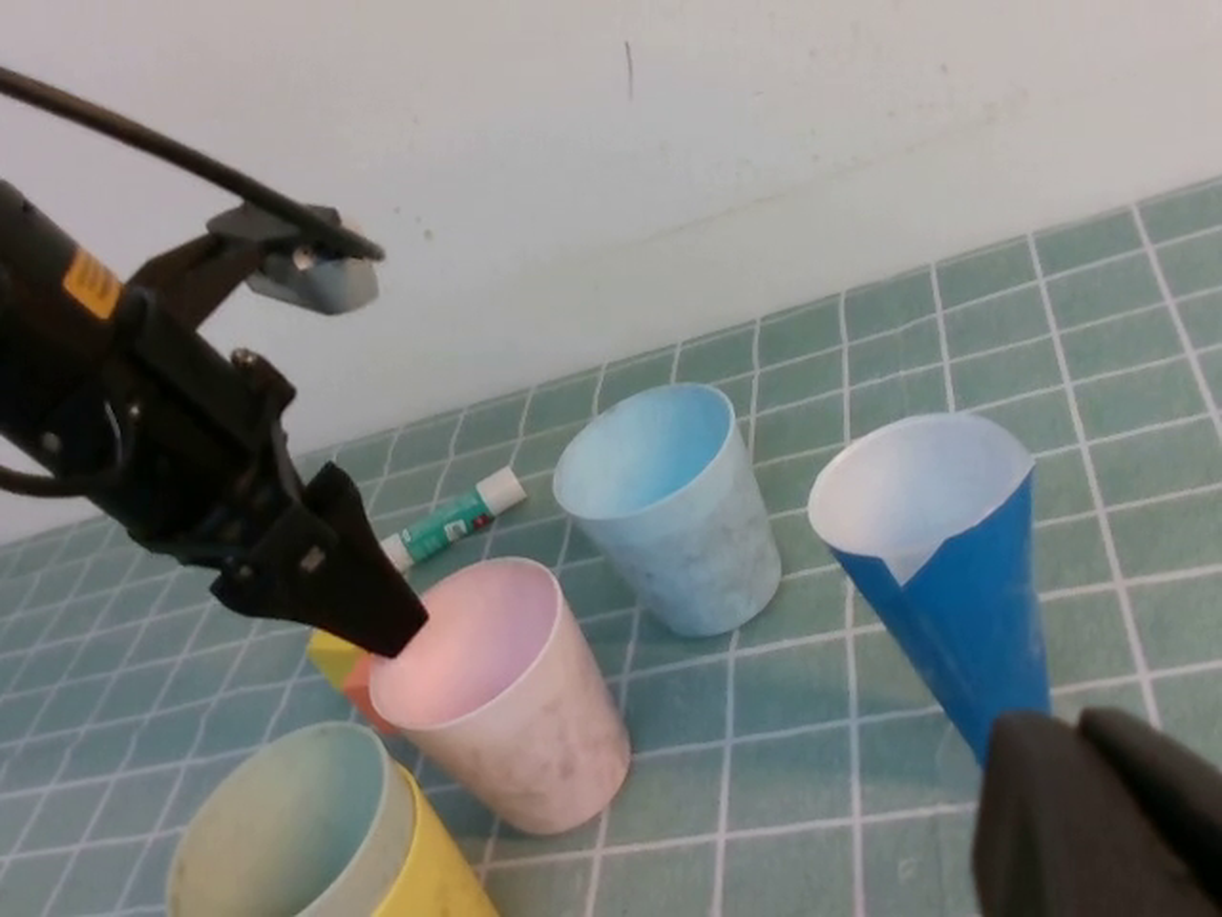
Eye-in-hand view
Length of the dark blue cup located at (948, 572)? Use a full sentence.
Along its longest axis, the dark blue cup located at (948, 572) measures 8.9 cm.
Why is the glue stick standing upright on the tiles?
It isn't; it's lying on its side.
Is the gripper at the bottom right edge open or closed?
It looks closed or nearly closed.
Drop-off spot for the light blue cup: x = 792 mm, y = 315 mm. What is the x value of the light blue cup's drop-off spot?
The x value of the drop-off spot is 792 mm.
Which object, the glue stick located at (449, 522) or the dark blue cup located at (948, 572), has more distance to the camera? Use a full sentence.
Of the pair the glue stick located at (449, 522) and the dark blue cup located at (948, 572), the one farther out is the glue stick.
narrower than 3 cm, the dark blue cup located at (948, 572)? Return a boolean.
false
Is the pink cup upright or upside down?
Upright
